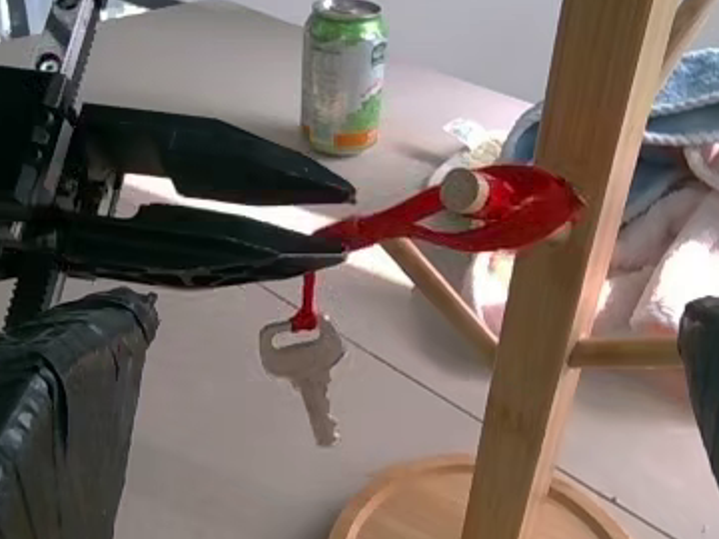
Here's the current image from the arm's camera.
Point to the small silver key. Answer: (308, 372)
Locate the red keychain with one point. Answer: (470, 214)
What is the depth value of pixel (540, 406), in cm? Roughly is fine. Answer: 22
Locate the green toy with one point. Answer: Green toy not found.
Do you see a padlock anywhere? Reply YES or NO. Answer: NO.
